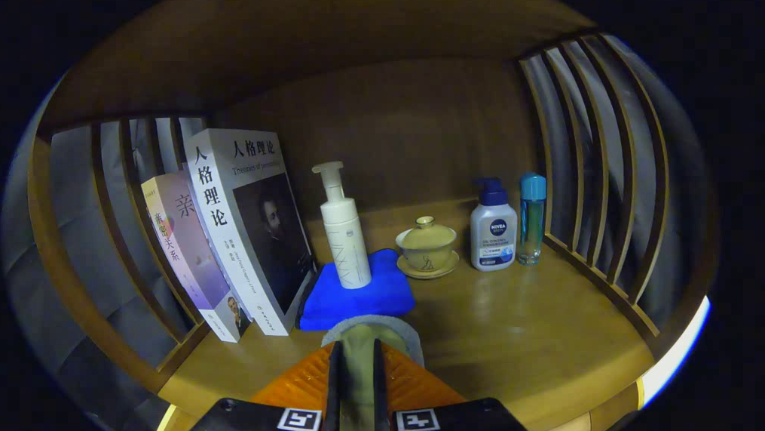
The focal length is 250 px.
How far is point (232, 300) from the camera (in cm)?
26.5
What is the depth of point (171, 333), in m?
0.217
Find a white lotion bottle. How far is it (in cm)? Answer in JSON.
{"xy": [338, 210], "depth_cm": 27.7}
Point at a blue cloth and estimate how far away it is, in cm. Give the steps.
Pixel: (335, 303)
Endpoints: (307, 298), (406, 280)
Size in pixels = sqrt((406 - 307)^2 + (298 - 280)^2) = 101 px
Actual size ≈ 12.1 cm
Distance from the camera = focal length * actual size / size in pixels = 250 * 12.1 / 101 = 30.0 cm
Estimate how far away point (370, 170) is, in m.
0.356
